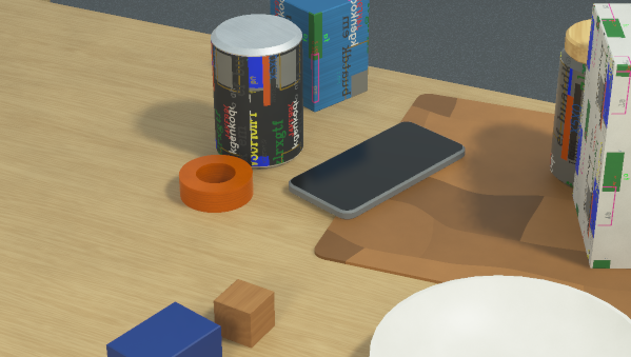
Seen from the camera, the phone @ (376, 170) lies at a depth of 1139 millimetres.
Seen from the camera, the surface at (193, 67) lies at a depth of 1325 millimetres.
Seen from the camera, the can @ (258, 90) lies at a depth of 1120 millimetres.
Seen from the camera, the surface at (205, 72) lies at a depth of 1317 millimetres.
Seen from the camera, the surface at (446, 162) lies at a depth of 1154 millimetres.
